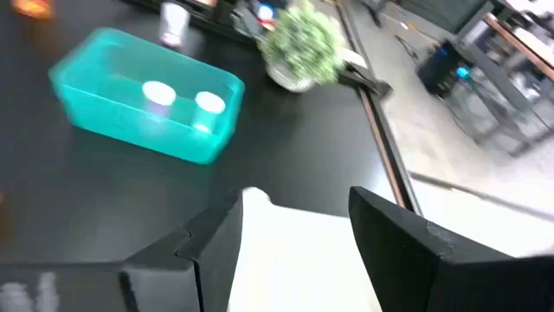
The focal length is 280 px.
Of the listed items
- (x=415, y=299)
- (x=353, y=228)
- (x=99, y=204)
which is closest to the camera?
(x=415, y=299)

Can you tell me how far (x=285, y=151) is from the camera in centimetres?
44.0

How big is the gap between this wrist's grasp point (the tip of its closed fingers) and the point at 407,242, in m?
0.046

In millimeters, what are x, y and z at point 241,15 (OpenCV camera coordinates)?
(-71, -296, 592)

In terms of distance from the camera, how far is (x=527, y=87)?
296.3 cm

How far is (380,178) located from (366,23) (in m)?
4.308

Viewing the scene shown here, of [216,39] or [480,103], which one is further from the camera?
[480,103]

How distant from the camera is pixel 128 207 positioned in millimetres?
292

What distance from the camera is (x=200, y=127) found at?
0.377 metres

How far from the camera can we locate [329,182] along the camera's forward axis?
0.434 metres

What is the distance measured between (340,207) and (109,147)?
0.312 meters

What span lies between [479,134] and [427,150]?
1.135m

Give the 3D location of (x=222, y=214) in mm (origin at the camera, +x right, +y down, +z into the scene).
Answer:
(-15, 17, 81)

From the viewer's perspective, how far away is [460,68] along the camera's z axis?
319.5 centimetres

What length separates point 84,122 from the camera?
0.317 metres

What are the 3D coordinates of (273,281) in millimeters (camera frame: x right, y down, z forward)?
(-2, 133, 295)

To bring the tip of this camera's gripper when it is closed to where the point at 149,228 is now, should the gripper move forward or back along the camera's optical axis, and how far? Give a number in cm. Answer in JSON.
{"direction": "forward", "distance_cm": 17.6}

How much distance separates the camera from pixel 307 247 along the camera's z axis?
0.339 m

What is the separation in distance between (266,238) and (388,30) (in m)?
4.819

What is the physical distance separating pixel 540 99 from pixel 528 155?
38.13 inches

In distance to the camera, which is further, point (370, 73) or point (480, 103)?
point (480, 103)

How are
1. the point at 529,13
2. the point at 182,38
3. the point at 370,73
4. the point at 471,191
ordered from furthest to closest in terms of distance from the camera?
the point at 529,13 > the point at 471,191 > the point at 370,73 > the point at 182,38

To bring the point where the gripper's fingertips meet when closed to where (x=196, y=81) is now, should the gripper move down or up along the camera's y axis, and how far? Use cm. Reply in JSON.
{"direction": "up", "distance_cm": 12.2}

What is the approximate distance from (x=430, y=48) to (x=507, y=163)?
7.861 ft

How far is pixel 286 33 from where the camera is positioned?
459 millimetres

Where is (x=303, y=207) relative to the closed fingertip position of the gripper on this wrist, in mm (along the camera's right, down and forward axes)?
(27, 53, 272)

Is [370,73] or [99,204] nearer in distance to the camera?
[99,204]
